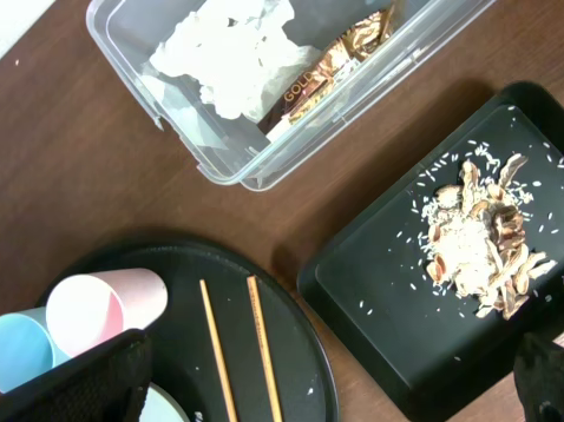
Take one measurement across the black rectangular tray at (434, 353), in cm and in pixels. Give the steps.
True size ~ 19.4 cm
Opposite edges: (408, 171), (553, 337)
Apparent size = sqrt((553 - 408)**2 + (337 - 171)**2) = 220 px
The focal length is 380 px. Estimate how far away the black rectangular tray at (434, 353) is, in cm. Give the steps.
Distance from the camera = focal length * true size / apparent size = 380 * 19.4 / 220 = 33.5 cm
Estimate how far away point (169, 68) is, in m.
0.346
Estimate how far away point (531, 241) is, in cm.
35.2
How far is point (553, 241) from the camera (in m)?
0.349
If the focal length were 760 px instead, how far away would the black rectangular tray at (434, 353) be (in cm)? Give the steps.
Distance from the camera = focal length * true size / apparent size = 760 * 19.4 / 220 = 67.0 cm
